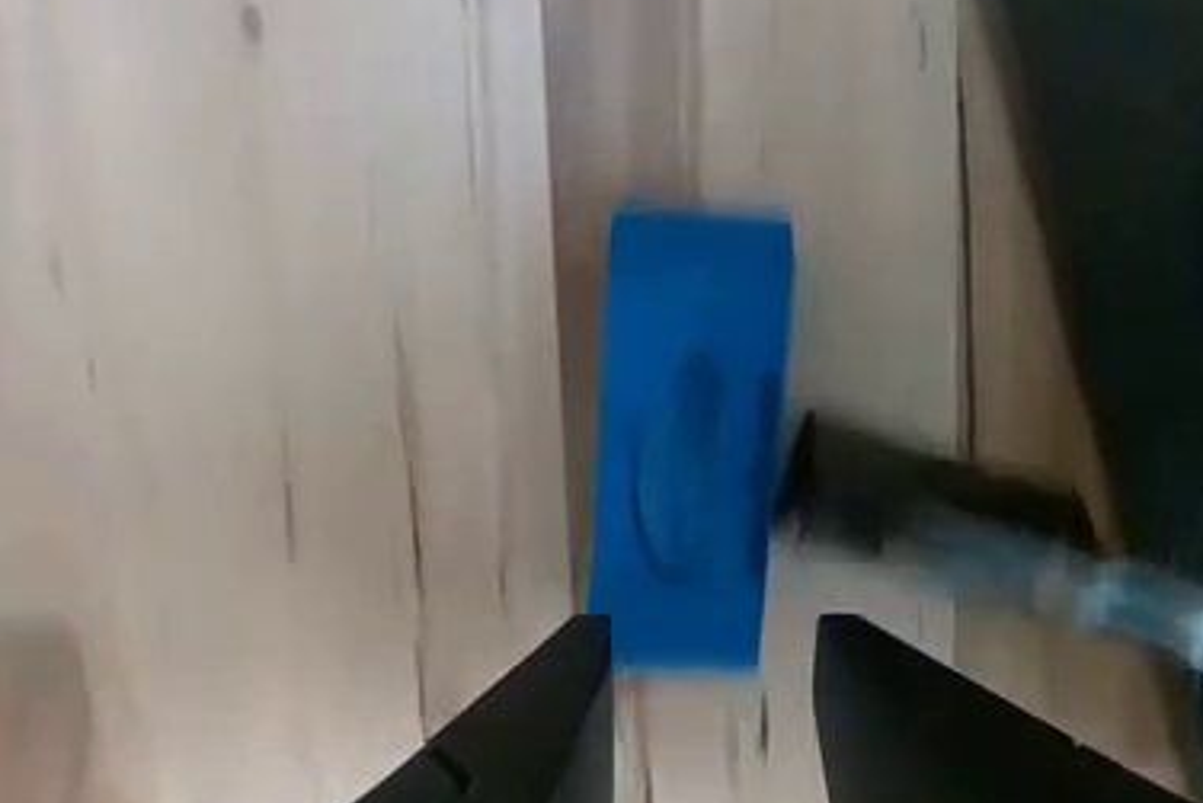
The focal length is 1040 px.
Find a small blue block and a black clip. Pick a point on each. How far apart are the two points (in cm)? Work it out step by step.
Small blue block: pixel (689, 433), depth: about 10.9 cm
Black clip: pixel (871, 487), depth: about 11.2 cm
Difference across the image: about 2.1 cm
Depth difference = 11.2 - 10.9 = 0.3 cm
Total distance = sqrt(difference across the image^2 + depth difference^2) = sqrt(2.1^2 + 0.3^2) = 2.1 cm
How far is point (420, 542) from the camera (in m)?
0.12
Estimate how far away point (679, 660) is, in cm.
11.3
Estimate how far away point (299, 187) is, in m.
0.11
